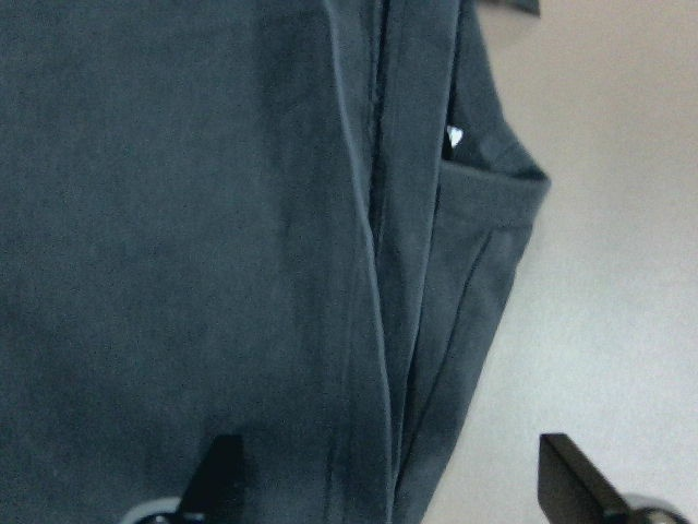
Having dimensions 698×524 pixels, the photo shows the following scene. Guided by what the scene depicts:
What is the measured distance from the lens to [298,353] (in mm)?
166

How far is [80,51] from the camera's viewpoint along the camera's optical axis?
17.1cm

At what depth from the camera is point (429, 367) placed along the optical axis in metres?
0.17

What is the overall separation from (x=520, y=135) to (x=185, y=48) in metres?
0.13

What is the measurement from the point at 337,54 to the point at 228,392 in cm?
12.1

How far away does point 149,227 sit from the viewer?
16.6 cm

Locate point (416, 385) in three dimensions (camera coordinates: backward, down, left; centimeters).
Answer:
(-16.5, 4.1, -2.1)

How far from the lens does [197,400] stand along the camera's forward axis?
16.0 centimetres

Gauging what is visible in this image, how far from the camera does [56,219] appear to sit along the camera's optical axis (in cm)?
16.1

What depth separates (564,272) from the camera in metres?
0.19

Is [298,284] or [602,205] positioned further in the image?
[602,205]

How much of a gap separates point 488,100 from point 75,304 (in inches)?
6.17

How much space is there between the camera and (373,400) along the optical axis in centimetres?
16.4

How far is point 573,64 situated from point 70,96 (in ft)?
0.63

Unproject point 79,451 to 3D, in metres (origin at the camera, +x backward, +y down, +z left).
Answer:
(-0.153, 0.058, 0.082)

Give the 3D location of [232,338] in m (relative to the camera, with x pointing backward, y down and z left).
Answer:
(-0.164, 0.026, 0.038)

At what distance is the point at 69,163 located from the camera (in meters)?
0.17

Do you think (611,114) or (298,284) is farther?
(611,114)

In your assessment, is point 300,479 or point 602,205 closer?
point 300,479

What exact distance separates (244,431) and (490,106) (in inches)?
5.59

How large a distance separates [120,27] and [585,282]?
0.19 m
